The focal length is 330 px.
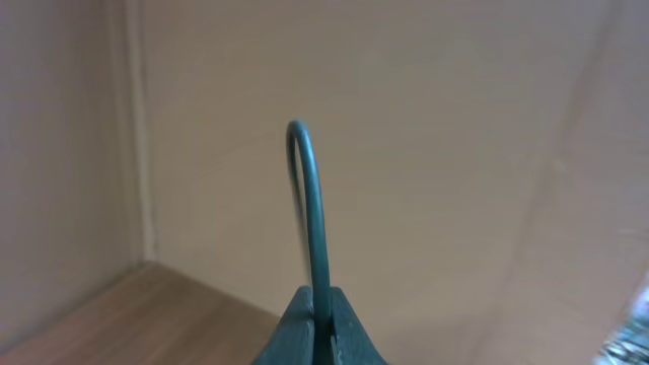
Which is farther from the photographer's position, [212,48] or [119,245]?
[119,245]

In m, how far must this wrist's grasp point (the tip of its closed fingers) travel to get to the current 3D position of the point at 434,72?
0.354

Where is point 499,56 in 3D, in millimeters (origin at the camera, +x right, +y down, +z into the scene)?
(192, -135, 352)

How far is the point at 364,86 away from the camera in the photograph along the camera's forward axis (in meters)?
0.418

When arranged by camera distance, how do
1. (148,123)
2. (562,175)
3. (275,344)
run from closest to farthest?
1. (275,344)
2. (562,175)
3. (148,123)

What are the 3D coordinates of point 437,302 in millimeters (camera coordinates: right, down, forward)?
(169, 176, 476)

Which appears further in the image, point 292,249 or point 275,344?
point 292,249

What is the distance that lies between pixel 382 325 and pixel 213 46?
0.509m

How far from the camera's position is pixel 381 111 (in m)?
0.419

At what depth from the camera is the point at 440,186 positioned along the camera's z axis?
0.420 m

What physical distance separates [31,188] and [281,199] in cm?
35.5

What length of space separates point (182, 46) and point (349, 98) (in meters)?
0.286

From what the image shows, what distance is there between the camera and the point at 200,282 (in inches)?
26.97

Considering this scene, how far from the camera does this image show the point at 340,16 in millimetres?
403

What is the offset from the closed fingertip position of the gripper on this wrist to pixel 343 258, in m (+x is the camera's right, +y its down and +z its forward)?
(0.035, 0.085, 0.422)

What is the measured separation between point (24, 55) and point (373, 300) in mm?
587

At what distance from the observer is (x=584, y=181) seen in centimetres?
35.8

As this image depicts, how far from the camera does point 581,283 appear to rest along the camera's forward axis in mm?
393

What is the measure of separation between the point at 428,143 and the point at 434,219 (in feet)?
0.340

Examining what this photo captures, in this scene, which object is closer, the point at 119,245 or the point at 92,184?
the point at 92,184

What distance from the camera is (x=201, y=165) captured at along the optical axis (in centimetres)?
57.9

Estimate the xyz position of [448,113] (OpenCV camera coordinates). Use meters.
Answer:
(0.151, -0.081, 0.389)

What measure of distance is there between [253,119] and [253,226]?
0.625ft

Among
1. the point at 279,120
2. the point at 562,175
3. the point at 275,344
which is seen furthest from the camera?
the point at 279,120

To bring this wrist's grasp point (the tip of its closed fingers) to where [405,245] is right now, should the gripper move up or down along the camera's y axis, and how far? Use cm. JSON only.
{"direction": "down", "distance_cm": 5.7}

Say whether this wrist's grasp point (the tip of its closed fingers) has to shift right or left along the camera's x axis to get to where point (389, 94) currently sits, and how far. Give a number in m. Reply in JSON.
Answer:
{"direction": "right", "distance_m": 0.085}

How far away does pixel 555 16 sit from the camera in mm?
324
